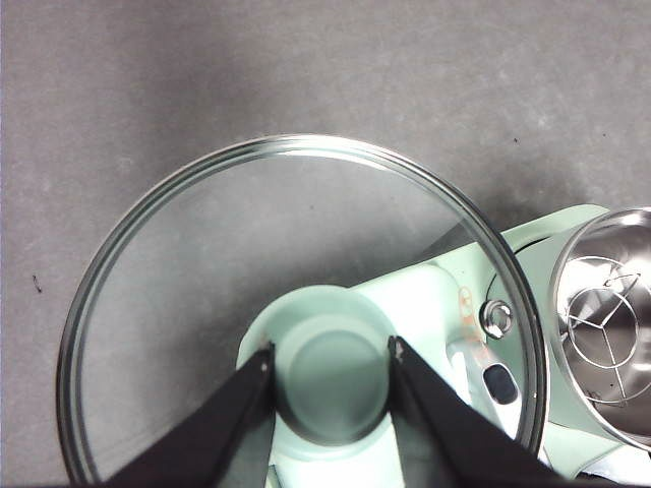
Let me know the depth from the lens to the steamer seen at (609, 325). About 314 mm
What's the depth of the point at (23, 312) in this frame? About 327 mm
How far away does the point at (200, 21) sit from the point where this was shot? About 380 mm
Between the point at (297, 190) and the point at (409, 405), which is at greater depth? The point at (297, 190)
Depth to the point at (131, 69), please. About 365 mm
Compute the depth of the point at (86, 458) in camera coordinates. About 134 mm
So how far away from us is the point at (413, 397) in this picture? About 92 mm
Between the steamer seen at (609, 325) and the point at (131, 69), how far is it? About 398 mm
